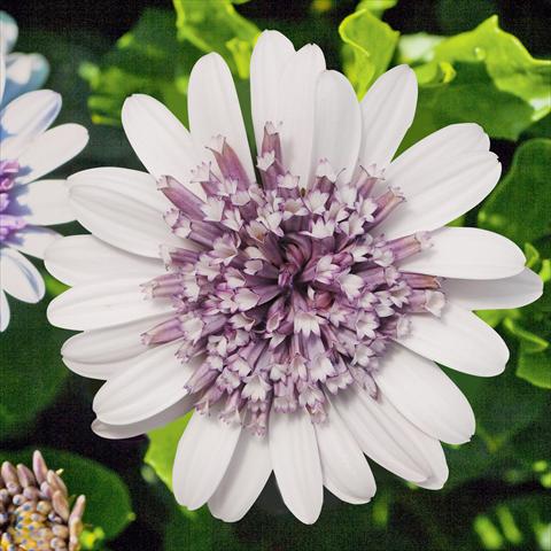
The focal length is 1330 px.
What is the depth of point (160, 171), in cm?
16.1
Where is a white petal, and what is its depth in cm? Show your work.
Pixel: (300, 110)
Endpoints: (301, 185), (303, 46)
Apparent size = √((303 − 301)² + (185 − 46)²) = 139 px
True size ≈ 1.6 cm
Depth = focal length × true size / apparent size = 1330 × 1.6 / 139 = 15.3 cm
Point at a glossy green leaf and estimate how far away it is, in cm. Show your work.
Pixel: (366, 48)
Endpoints: (362, 96), (367, 9)
Apparent size = √((367 − 362)² + (96 − 9)²) = 87 px
True size ≈ 1.2 cm
Depth = focal length × true size / apparent size = 1330 × 1.2 / 87 = 18.3 cm
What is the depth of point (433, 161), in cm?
15.5
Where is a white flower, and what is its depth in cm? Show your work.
Pixel: (284, 286)
Endpoints: (122, 437), (459, 124)
Apparent size = √((459 − 122)² + (437 − 124)²) = 460 px
True size ≈ 5.5 cm
Depth = focal length × true size / apparent size = 1330 × 5.5 / 460 = 15.9 cm
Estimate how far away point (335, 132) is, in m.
0.155
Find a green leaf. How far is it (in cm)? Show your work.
Pixel: (141, 69)
Endpoints: (90, 109), (178, 41)
Apparent size = √((178 − 90)² + (109 − 41)²) = 111 px
True size ≈ 1.7 cm
Depth = focal length × true size / apparent size = 1330 × 1.7 / 111 = 20.4 cm
